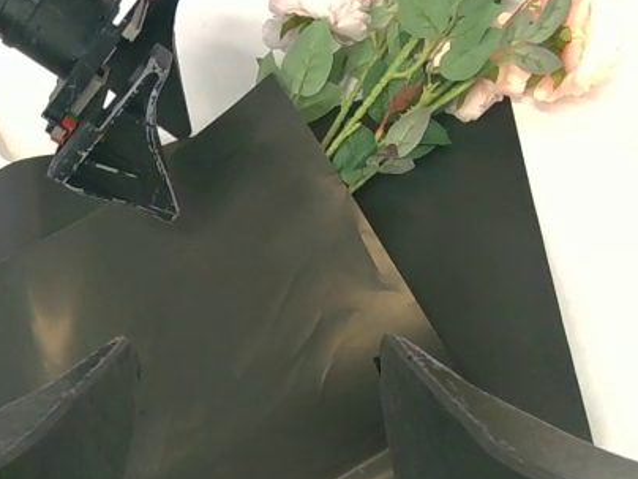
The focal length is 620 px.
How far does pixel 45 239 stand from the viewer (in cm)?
49.9

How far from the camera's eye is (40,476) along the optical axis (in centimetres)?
7.9

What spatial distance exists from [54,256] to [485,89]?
13.97 inches

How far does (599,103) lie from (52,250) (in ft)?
1.377

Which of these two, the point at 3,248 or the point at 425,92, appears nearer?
the point at 425,92

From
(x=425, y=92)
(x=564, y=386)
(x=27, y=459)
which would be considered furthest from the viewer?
(x=425, y=92)

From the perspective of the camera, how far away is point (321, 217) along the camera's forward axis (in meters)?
0.431

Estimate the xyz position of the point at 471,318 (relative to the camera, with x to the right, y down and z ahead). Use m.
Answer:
(0.094, 0.049, 0.389)

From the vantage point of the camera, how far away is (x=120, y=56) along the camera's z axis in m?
0.319

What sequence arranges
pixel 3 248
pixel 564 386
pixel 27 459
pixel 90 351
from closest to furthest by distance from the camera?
pixel 27 459
pixel 564 386
pixel 90 351
pixel 3 248

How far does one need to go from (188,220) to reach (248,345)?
0.111 metres

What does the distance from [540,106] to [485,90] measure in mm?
40

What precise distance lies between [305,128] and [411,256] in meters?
0.113

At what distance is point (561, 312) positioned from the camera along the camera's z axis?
37.8cm

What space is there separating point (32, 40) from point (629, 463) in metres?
0.336

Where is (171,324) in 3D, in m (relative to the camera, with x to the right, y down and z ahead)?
(-0.110, 0.063, 0.446)

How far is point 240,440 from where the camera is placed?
0.399 meters

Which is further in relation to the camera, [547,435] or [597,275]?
[597,275]

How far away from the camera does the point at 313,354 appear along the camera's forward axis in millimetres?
407

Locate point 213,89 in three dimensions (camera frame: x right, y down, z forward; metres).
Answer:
(-0.089, -0.125, 0.520)

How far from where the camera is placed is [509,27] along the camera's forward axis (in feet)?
1.287

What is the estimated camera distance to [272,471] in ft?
1.269

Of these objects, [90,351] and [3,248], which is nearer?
[90,351]
